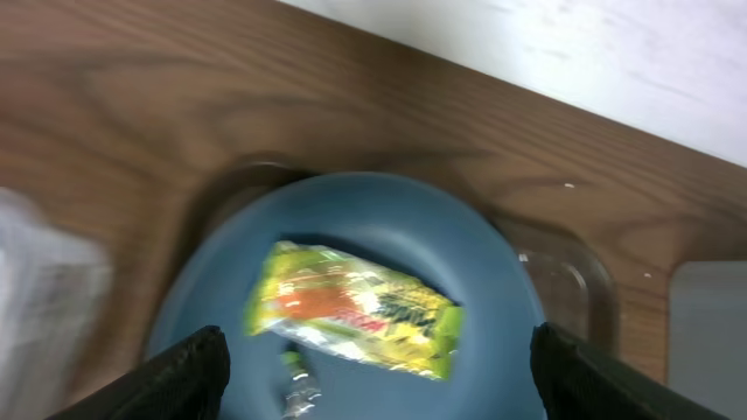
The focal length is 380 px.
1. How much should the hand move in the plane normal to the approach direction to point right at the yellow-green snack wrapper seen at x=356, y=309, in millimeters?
11 mm left, 71 mm down
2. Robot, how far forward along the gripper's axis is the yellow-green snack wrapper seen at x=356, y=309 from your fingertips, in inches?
3.8 in
